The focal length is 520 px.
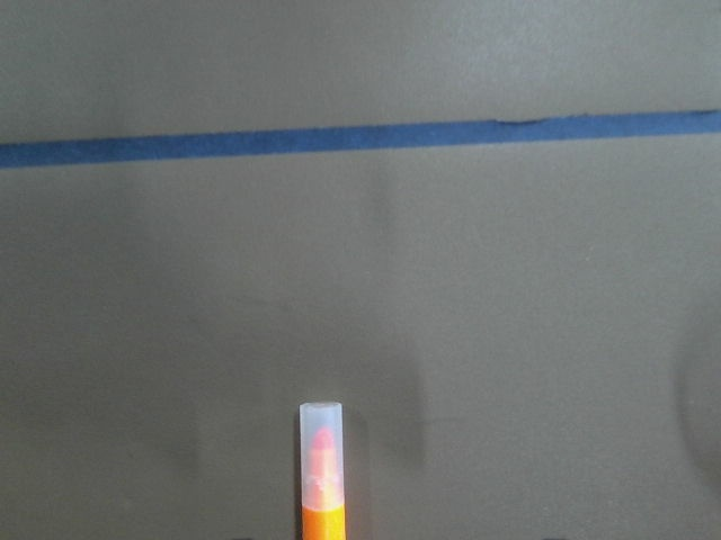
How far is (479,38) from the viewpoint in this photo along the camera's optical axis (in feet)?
0.715

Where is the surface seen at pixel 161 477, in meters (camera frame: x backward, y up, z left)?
(-0.197, -0.077, 0.075)

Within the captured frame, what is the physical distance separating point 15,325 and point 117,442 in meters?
0.060

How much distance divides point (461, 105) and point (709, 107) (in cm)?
10.5

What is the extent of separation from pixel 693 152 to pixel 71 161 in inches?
9.93

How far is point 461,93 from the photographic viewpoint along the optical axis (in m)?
0.215

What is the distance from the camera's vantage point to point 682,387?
0.678 ft

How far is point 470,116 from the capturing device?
0.214 metres

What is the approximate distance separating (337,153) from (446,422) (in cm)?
11.5

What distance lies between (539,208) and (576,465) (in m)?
0.101

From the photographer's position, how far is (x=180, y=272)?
0.204m

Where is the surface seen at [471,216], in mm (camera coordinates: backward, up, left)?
(-210, 23, -44)

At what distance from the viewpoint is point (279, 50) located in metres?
0.215

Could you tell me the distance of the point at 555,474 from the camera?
0.661ft

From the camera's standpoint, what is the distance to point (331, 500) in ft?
0.623

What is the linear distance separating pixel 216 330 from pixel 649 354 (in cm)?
17.0

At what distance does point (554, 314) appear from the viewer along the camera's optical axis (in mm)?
208

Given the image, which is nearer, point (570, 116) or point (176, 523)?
point (176, 523)

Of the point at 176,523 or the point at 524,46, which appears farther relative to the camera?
the point at 524,46

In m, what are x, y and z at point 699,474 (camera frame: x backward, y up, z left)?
(-0.203, -0.079, -0.132)
